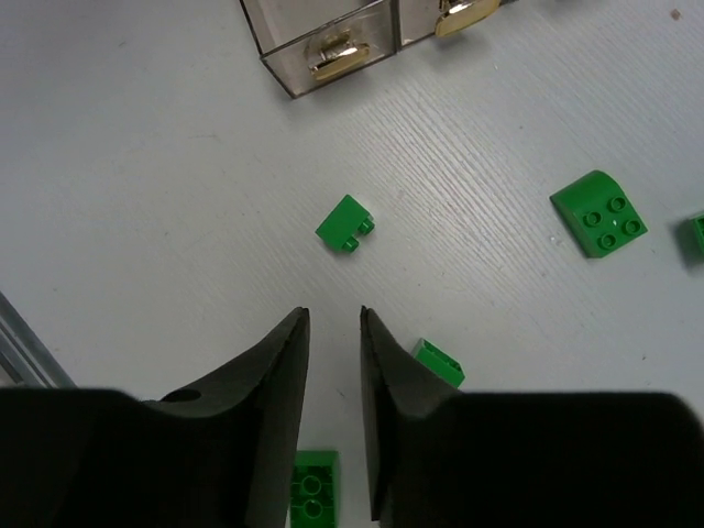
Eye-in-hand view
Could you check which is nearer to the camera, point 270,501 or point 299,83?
point 270,501
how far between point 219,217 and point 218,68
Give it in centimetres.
10.7cm
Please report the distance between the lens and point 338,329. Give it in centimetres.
30.1cm
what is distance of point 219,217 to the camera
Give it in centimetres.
31.0cm
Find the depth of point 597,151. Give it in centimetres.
27.6cm
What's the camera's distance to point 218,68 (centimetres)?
30.7cm
